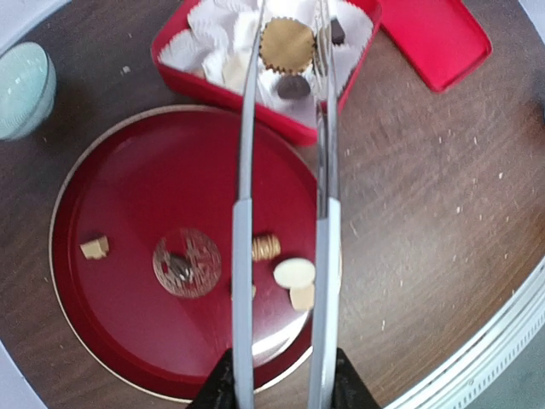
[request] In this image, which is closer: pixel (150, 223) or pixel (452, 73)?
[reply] pixel (150, 223)
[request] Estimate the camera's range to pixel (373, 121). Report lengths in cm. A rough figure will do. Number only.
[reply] 30
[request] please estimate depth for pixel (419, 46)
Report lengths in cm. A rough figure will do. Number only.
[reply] 31
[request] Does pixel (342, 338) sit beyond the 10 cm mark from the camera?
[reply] yes
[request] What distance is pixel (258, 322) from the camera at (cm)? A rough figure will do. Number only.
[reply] 28
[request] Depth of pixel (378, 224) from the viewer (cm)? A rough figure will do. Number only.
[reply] 30
